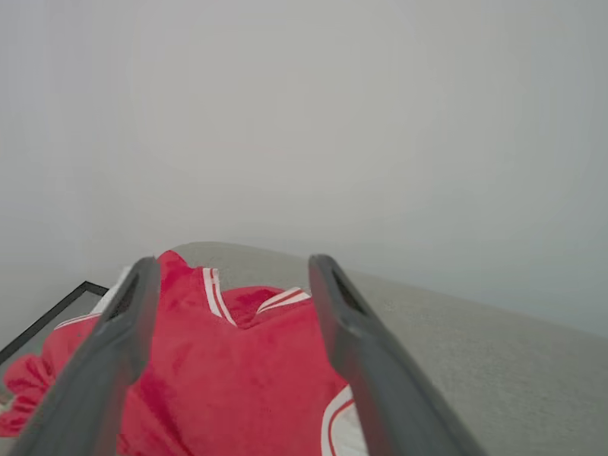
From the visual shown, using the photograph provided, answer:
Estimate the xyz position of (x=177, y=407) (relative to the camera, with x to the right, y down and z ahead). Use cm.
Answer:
(-7.8, 11.2, 22.6)

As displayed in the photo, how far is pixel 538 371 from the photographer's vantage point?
33.3cm

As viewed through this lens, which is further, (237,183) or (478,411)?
(237,183)

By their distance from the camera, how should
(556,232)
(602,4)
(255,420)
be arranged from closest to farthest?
(255,420), (602,4), (556,232)

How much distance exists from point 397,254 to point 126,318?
52.6 cm

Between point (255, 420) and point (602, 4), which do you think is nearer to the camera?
point (255, 420)

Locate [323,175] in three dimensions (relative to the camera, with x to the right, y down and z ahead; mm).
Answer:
(26, -73, 533)

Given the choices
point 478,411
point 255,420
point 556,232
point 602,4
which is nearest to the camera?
point 255,420

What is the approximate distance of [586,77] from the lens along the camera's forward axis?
0.430 meters

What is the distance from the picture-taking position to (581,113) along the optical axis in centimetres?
44.9

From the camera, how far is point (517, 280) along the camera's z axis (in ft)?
1.842

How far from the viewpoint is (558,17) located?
16.04 inches

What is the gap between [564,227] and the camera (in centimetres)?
51.5

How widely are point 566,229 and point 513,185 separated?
0.089 m

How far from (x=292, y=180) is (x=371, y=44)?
0.201 metres

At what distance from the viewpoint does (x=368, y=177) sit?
52.2 centimetres

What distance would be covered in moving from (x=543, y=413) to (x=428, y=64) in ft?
1.157

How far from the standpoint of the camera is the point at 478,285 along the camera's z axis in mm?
575

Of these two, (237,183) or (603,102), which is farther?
(237,183)

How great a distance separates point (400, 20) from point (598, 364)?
377 mm

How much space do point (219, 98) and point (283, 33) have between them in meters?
0.122

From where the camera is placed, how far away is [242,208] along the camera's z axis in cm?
58.6

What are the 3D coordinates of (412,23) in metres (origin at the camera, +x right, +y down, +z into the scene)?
(0.119, -0.227, 0.426)
